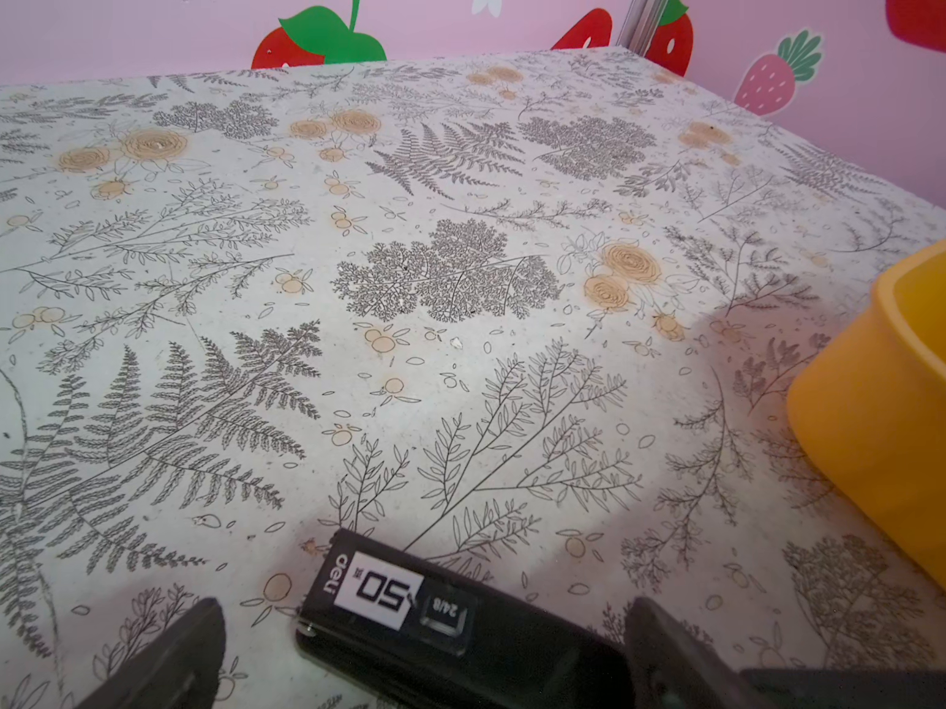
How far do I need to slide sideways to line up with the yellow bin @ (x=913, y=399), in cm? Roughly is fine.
18 cm to the right
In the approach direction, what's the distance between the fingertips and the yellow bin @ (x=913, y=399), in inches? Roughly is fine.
~3 in
